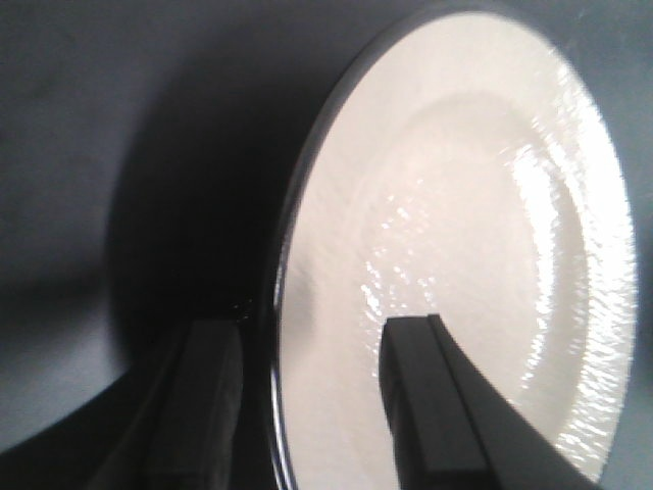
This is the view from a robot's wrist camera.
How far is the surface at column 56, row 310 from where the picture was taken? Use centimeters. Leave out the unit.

12.6

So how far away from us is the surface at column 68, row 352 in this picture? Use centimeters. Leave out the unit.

12.8

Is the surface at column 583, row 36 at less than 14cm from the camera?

No.

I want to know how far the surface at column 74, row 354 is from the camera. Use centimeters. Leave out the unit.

12.8

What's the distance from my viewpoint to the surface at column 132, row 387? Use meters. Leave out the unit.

0.082

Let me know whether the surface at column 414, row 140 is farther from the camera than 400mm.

No.

